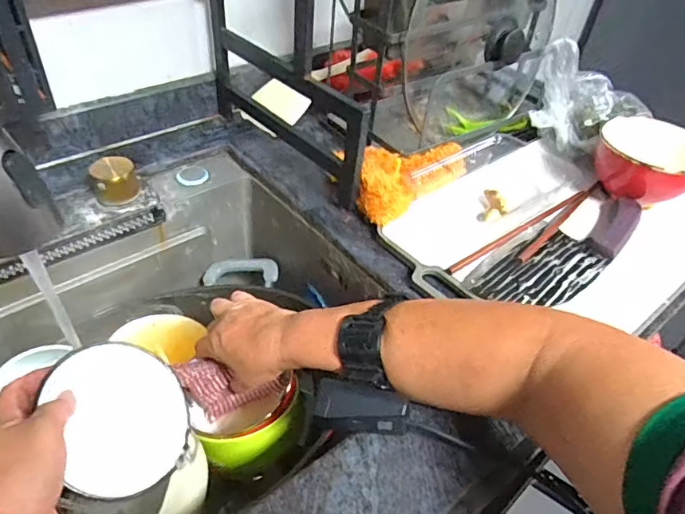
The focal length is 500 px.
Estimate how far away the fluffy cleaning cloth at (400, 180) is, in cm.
59.3
